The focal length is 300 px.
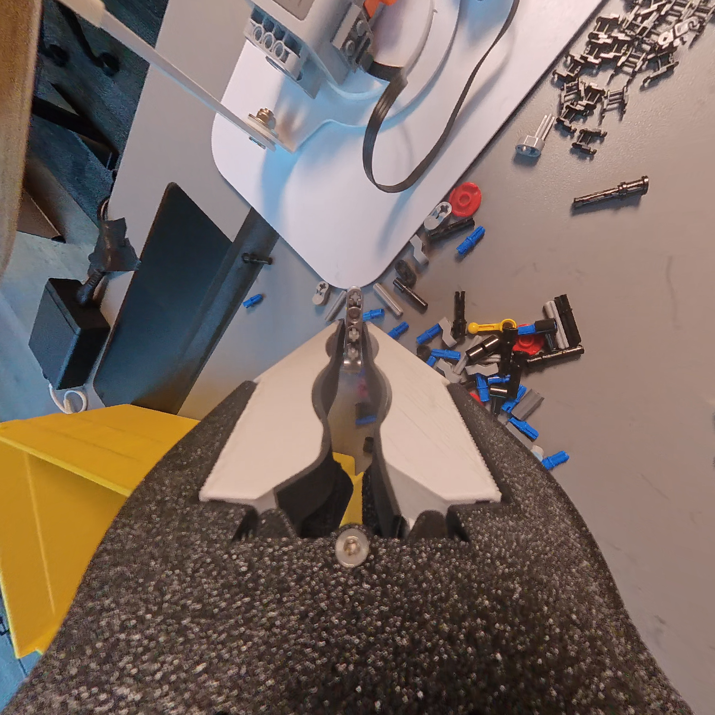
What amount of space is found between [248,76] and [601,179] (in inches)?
8.46

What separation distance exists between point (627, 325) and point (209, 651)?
0.178 meters

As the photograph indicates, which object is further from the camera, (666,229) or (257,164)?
(257,164)

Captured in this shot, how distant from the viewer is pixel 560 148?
0.136 metres

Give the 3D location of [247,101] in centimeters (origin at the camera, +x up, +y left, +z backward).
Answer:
(16.8, 7.2, -19.7)

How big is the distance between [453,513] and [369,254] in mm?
149

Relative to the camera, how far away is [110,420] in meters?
0.251

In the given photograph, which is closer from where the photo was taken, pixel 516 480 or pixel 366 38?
pixel 516 480

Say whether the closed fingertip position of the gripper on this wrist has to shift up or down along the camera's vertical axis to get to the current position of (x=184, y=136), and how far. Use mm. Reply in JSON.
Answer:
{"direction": "up", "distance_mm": 155}

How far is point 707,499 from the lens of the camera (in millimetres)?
131

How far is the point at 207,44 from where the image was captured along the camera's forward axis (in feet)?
0.683

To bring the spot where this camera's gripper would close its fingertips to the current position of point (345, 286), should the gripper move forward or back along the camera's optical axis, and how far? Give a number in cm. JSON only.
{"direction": "forward", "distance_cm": 3.4}

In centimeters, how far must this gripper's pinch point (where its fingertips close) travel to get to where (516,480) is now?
10.1

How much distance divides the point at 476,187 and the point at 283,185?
0.390 feet

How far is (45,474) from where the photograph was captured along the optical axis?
0.261m

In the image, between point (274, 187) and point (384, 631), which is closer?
point (384, 631)

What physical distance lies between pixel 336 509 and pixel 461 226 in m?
0.162

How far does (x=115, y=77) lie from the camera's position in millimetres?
1207

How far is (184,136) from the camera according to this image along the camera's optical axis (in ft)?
0.757

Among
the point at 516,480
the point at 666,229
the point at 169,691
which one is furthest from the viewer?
the point at 666,229

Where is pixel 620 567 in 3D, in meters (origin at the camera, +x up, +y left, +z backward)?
(-0.104, -0.130, -0.149)

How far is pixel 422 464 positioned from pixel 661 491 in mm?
146

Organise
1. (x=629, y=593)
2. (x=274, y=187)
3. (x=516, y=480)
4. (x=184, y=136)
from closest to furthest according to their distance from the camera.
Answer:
(x=516, y=480) → (x=629, y=593) → (x=274, y=187) → (x=184, y=136)

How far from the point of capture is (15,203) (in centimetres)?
6.6

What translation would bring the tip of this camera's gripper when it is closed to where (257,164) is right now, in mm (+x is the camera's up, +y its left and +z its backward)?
(115, 67, -48)

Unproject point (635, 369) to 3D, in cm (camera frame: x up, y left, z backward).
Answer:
(-0.5, -12.6, -13.6)

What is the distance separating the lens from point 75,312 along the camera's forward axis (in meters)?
0.294
